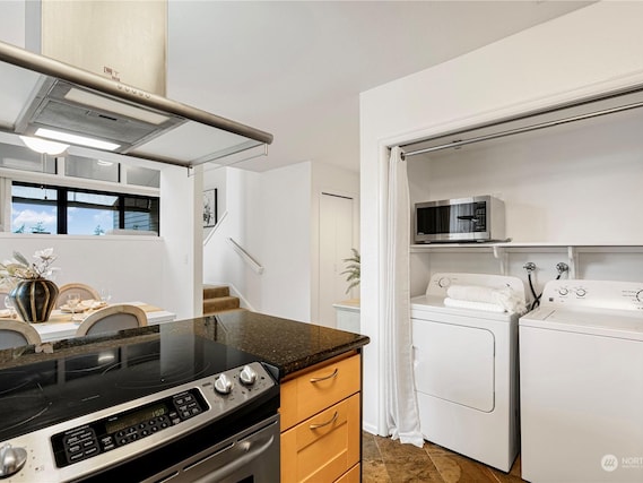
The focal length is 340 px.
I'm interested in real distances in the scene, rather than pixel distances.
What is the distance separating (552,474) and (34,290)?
3264 mm

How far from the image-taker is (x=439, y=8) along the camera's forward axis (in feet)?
5.27

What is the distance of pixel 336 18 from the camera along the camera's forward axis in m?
1.68

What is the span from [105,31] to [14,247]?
156 inches

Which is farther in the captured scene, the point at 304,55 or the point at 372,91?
the point at 372,91

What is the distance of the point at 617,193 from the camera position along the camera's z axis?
2.28 metres

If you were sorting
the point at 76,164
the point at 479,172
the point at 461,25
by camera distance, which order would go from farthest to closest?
the point at 76,164 > the point at 479,172 > the point at 461,25

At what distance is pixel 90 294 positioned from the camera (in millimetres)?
3114

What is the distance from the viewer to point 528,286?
2.57 m

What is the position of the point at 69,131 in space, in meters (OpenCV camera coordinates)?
(-0.91, -0.39, 1.22)

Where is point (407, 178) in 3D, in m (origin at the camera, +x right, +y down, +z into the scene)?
(0.65, -0.48, 2.56)

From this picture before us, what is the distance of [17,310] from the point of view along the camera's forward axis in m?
2.24

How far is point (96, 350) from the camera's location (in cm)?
124

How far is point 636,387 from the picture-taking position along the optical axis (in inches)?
63.0

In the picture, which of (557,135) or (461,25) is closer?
(461,25)

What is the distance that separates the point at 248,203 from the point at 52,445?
4935 millimetres

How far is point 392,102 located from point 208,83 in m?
1.29

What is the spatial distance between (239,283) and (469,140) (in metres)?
4.29

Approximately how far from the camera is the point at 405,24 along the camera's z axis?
1.72 metres

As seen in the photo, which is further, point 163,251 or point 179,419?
point 163,251

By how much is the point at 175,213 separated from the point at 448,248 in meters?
3.59

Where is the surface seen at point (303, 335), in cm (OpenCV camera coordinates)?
(-8, 40, 146)

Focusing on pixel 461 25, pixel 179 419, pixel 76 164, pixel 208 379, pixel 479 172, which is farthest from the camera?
pixel 76 164
